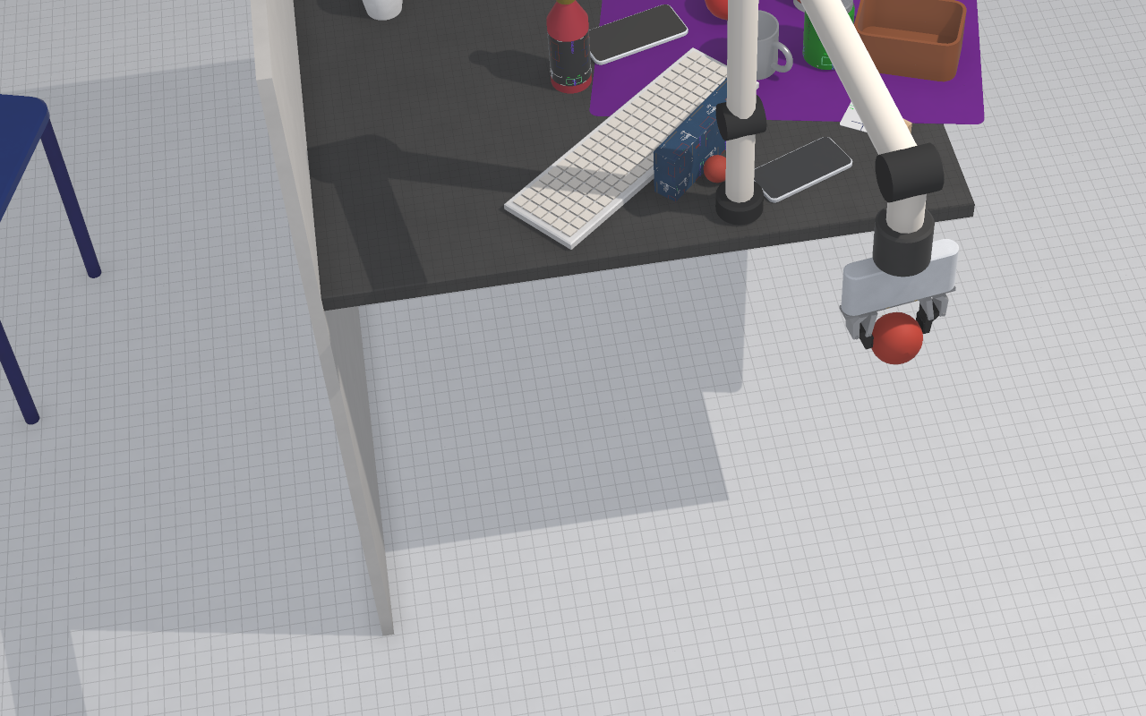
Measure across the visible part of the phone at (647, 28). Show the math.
Physical size ≈ 15.5 cm
Opposite edges: (590, 49), (679, 17)
Size in pixels = √((679 − 590)² + (49 − 17)²) = 95 px
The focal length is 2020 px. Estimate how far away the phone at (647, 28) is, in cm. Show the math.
Distance = focal length × physical size ÷ size in pixels = 2020 × 15.5 ÷ 95 = 329.6 cm
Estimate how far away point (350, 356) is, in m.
3.417
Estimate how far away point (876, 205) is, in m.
2.912
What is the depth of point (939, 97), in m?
3.050
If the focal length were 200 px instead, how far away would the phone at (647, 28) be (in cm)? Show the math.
Distance = focal length × physical size ÷ size in pixels = 200 × 15.5 ÷ 95 = 32.6 cm
